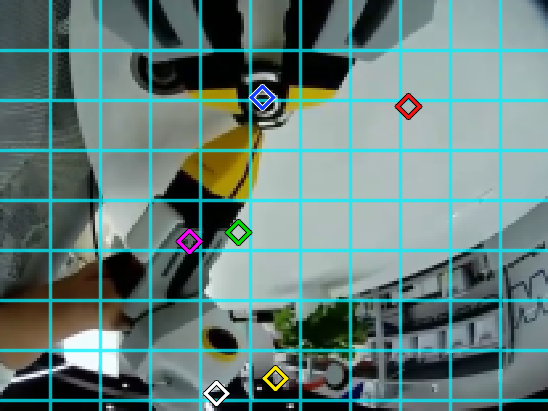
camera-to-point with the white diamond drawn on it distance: 369.4 centimeters
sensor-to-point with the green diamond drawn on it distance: 32.7 centimeters
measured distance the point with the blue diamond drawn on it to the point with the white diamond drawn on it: 586.6 centimeters
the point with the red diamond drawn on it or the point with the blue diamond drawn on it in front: the point with the blue diamond drawn on it
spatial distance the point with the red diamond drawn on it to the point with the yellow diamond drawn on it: 520.7 centimeters
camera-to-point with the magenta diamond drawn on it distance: 11.8 centimeters
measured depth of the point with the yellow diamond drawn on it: 371.4 centimeters
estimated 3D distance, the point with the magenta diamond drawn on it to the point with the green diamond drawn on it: 21.0 centimeters
